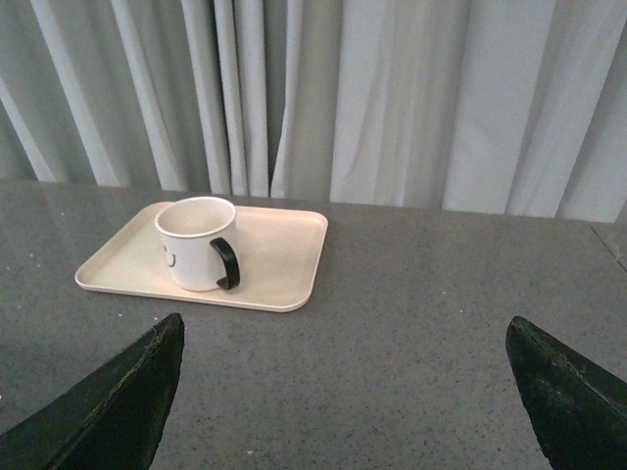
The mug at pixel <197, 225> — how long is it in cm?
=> about 12.0 cm
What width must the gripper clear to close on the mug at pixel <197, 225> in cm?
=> about 8.4 cm
